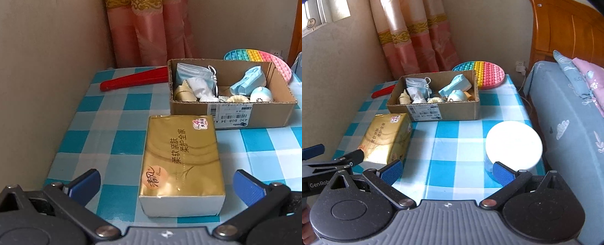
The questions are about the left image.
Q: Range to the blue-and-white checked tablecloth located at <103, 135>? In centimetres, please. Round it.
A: 37 cm
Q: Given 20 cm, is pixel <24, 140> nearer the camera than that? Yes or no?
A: no
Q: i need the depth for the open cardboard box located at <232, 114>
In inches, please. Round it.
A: 12 in
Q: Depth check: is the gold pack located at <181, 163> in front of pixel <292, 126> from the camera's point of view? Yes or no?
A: yes
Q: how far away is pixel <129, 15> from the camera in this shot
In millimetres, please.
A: 567 mm
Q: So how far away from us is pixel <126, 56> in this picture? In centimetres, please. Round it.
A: 66 cm
